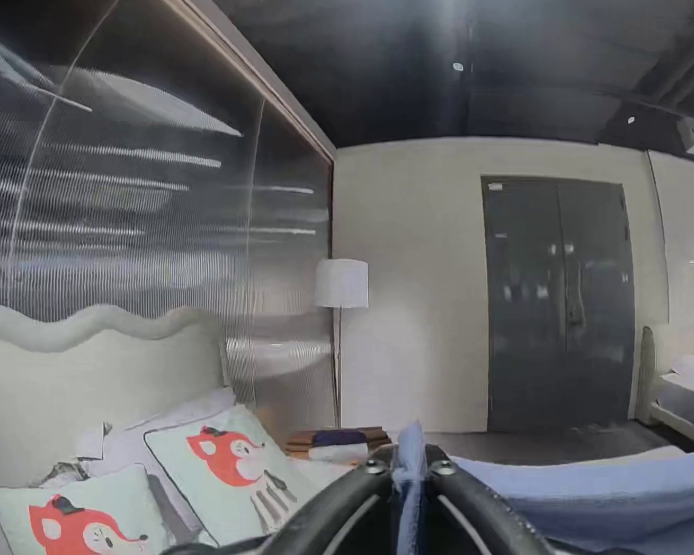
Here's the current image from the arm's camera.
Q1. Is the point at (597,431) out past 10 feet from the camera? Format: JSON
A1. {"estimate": false}

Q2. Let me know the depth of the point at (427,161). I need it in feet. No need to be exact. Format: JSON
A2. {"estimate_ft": 9}

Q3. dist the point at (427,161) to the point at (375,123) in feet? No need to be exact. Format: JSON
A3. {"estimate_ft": 2}

